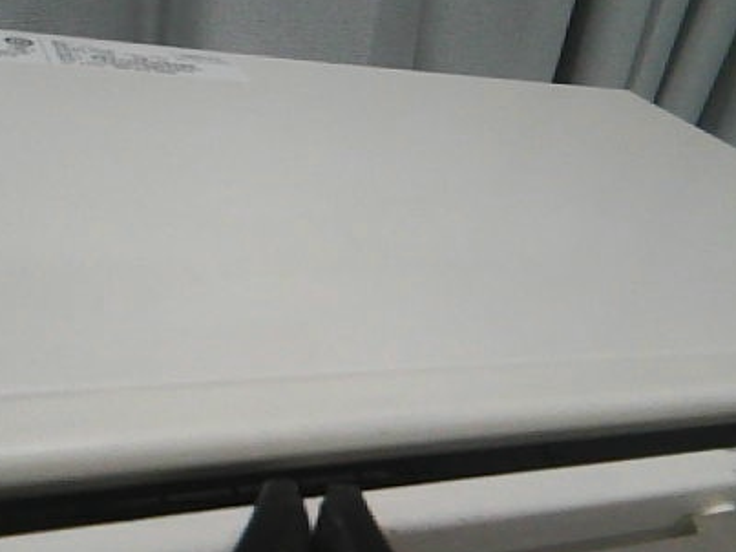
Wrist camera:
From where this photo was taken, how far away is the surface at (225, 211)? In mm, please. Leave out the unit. 242
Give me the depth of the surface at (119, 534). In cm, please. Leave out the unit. 14.9
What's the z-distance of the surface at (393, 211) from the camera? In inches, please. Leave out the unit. 10.5
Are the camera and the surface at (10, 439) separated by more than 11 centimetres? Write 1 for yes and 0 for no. 1
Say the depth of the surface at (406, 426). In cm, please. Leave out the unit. 18.2
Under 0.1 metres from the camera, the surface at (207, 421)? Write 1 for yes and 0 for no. 0
